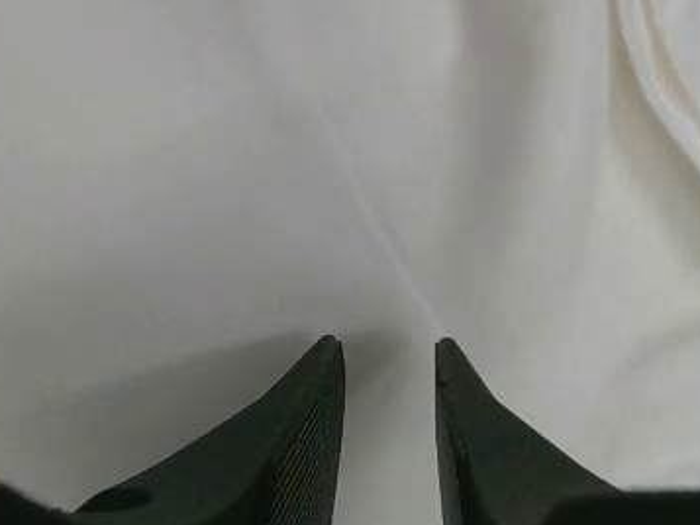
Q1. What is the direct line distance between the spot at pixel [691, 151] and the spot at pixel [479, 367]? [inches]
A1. 2.7

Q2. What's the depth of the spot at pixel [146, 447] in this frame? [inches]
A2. 6.2

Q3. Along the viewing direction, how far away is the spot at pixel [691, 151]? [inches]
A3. 6.6

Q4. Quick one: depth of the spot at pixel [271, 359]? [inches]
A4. 6.3

